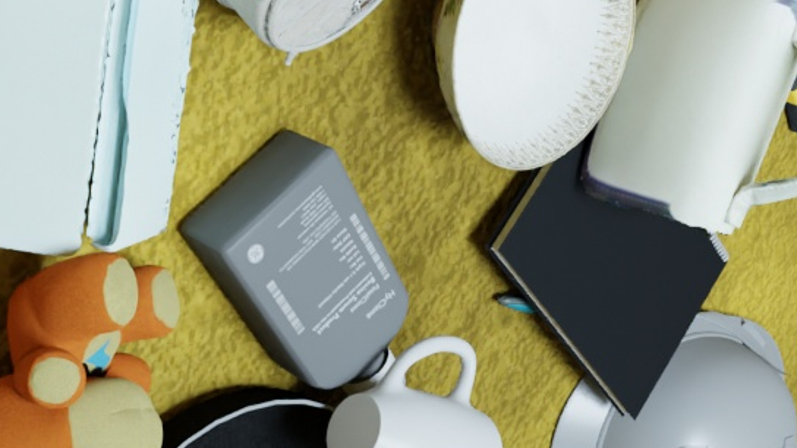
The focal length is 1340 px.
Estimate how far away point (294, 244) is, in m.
0.74
